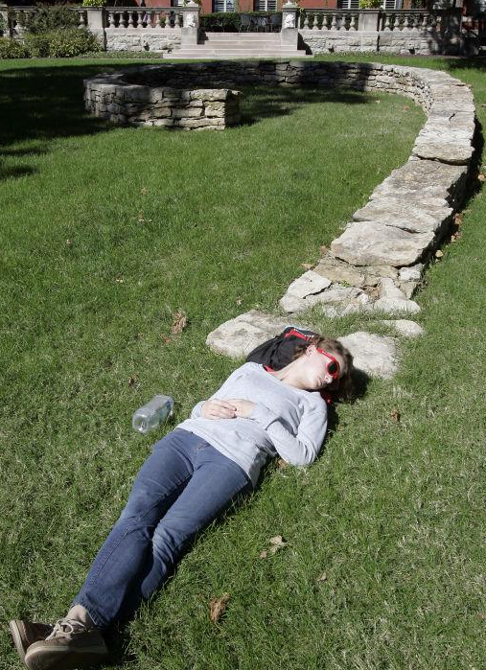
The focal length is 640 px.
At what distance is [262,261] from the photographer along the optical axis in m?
5.44

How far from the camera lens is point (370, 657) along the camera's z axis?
223cm

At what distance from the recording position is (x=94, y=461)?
3.22 metres

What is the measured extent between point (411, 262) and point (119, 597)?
11.7ft

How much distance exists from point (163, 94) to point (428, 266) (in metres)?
6.39

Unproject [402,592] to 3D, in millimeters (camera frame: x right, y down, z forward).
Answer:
(606, 983, 2461)

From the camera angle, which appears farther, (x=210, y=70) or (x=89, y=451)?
(x=210, y=70)

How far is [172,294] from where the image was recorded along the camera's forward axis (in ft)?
16.1

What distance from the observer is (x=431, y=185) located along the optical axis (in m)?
6.56

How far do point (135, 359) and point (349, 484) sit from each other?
5.66ft

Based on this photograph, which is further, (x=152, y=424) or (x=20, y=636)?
(x=152, y=424)

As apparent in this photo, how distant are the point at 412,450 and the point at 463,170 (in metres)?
4.88

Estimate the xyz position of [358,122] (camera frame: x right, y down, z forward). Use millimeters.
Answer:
(1924, -3560, 10720)

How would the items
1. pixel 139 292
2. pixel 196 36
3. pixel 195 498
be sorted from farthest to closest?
pixel 196 36 > pixel 139 292 > pixel 195 498

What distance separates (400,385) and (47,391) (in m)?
2.06

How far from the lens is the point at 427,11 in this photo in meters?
22.7

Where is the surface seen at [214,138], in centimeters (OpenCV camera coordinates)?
(-42, -289, 942)

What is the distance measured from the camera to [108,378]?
392cm

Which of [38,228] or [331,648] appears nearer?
[331,648]

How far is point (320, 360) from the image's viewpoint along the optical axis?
329cm

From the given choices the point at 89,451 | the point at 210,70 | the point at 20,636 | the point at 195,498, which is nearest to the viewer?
the point at 20,636

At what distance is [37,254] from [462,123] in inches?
255

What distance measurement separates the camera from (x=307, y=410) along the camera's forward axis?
128 inches
